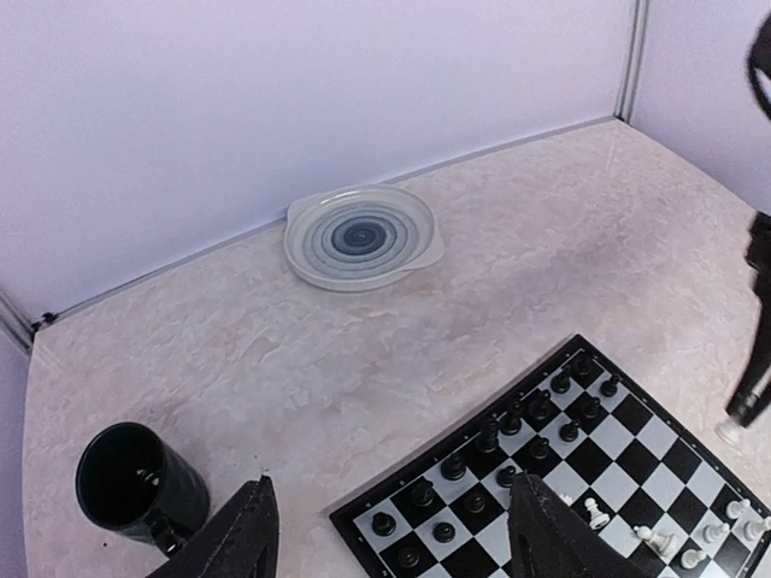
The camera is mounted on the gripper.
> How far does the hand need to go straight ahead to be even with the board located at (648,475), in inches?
The board located at (648,475): 4.8 in.
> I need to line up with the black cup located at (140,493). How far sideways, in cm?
21.8 cm to the left or so.
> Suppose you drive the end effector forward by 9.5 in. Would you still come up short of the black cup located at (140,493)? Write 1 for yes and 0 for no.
0
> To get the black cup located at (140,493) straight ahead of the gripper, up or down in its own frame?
In the gripper's frame, pointing straight at the black cup located at (140,493) requires the gripper to move down.
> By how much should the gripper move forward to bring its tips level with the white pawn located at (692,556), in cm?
4.5 cm forward.
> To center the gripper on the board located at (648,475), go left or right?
Pretty sure it's right.
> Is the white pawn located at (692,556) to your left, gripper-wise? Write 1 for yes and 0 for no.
0
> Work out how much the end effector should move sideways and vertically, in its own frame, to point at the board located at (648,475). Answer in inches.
The sideways and vertical offset from the gripper's axis to the board located at (648,475) is 8.4 in to the right and 6.7 in down.
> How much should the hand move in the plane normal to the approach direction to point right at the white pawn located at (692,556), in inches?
Go 9.2 in to the right and 7.6 in down.
